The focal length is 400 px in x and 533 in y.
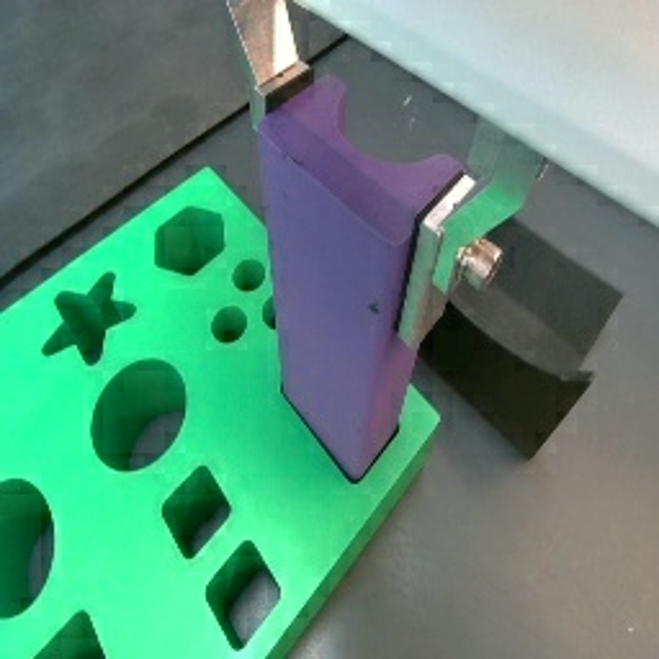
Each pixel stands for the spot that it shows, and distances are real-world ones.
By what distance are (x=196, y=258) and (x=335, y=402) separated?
7.87 inches

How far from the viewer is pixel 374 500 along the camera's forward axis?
0.671 feet

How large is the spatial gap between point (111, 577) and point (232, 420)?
8.0 cm

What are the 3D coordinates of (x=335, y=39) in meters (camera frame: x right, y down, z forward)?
(0.017, -0.266, 0.485)

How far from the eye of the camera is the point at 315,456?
21.5 centimetres

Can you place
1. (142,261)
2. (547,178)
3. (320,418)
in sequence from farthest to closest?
(547,178)
(142,261)
(320,418)

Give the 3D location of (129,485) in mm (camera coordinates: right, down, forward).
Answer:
(-100, 60, 209)

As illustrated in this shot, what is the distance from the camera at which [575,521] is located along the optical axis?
24.7cm

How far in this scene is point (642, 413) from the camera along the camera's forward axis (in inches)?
10.96

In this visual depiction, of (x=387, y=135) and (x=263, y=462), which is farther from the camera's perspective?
(x=387, y=135)

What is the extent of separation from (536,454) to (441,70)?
0.813 ft

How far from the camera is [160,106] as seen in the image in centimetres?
38.8

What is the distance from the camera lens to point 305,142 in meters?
0.127

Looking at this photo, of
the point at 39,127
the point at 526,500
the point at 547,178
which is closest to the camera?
the point at 526,500

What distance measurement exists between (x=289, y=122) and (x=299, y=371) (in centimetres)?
8.9

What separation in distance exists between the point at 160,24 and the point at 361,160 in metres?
0.344

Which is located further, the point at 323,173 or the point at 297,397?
the point at 297,397

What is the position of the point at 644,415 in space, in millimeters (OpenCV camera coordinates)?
(224, 43, 277)

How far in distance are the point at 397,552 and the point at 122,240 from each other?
24.4cm

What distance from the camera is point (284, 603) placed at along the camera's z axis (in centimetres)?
18.4

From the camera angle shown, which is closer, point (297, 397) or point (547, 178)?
point (297, 397)

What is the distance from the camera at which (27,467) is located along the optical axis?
21.4 centimetres

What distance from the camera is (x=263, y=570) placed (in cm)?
23.3
